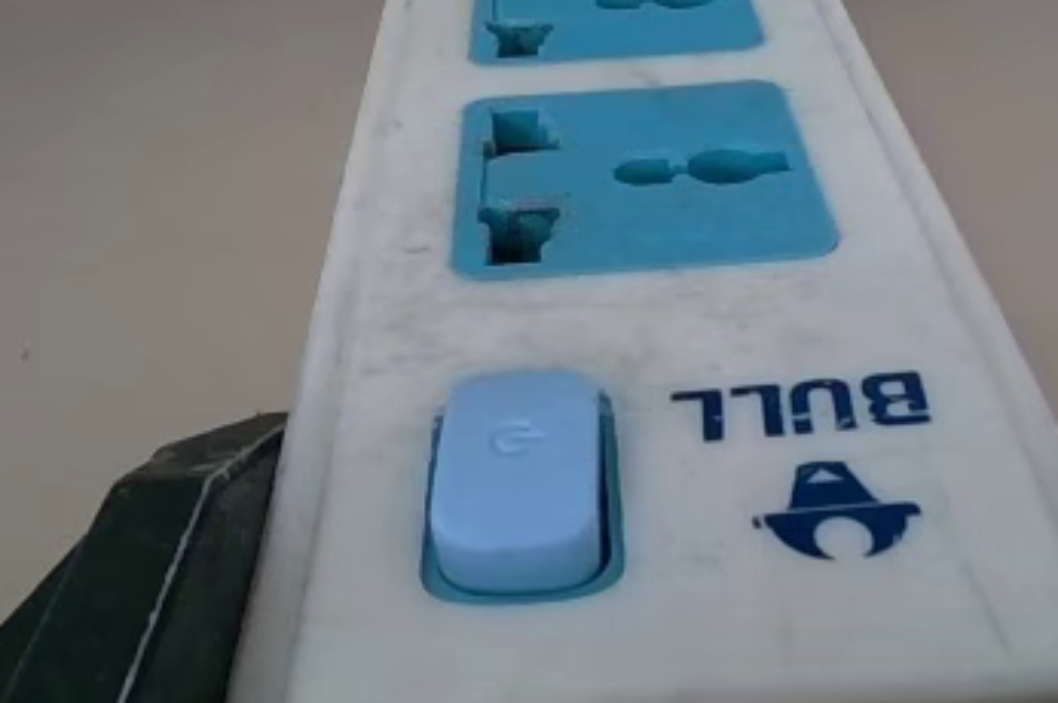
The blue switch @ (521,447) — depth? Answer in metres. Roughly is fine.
roughly 0.07 m

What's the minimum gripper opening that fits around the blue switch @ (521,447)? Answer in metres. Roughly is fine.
roughly 0.01 m

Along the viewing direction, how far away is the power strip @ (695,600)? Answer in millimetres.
roughly 70 mm

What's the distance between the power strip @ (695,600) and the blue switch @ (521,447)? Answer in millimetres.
roughly 14 mm

